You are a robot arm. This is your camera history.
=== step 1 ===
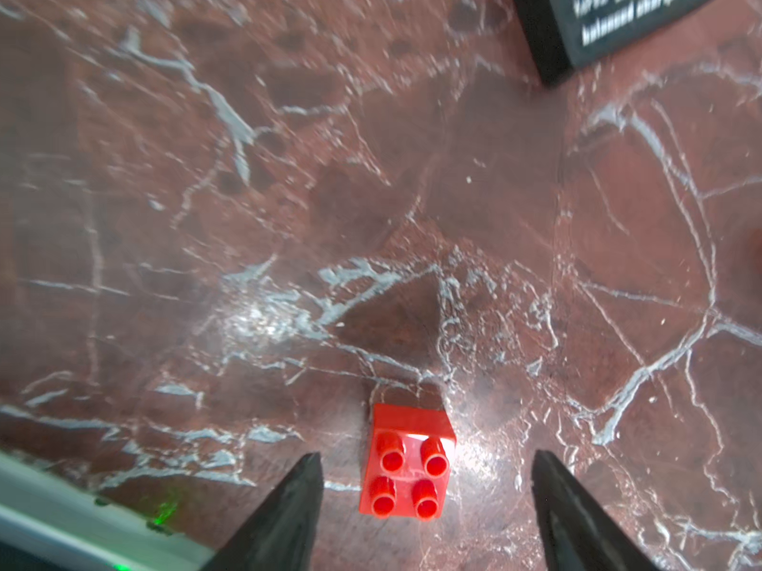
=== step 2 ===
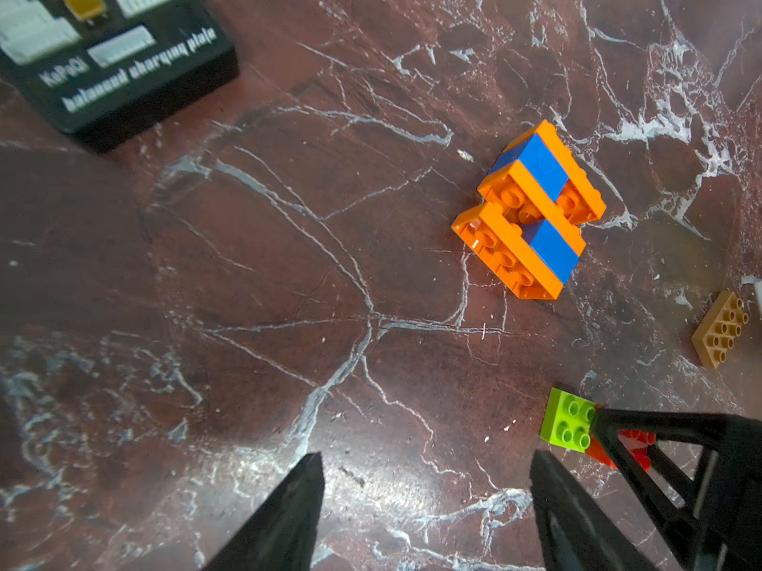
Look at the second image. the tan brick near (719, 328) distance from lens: 0.28 m
